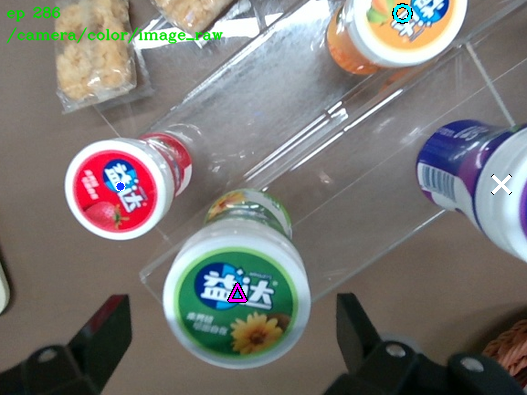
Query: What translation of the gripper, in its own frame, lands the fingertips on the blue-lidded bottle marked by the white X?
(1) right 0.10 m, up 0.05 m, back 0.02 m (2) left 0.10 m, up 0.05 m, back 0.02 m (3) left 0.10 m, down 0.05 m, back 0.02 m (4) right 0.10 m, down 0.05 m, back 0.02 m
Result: 1
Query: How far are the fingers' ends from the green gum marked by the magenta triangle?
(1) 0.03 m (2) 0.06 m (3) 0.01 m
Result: 1
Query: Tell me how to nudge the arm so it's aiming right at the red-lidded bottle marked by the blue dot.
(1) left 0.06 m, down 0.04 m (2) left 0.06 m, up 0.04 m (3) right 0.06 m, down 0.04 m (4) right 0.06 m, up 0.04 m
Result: 2
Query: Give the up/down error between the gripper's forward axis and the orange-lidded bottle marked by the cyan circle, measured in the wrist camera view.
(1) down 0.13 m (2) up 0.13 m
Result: 2
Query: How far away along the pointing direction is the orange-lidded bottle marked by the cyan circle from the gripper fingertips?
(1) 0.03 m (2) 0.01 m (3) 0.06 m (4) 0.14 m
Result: 1
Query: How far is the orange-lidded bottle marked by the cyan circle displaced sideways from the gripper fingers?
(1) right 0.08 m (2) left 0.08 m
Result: 1
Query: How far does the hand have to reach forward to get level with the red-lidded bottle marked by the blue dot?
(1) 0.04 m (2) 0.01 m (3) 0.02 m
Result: 1
